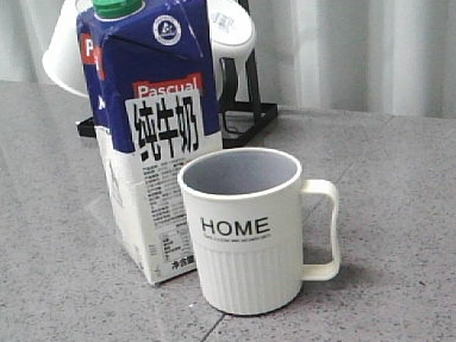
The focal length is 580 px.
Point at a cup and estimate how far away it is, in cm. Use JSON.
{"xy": [245, 229], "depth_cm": 37.3}
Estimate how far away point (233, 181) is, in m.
0.429
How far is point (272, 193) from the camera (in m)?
0.365
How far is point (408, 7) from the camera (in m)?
0.712
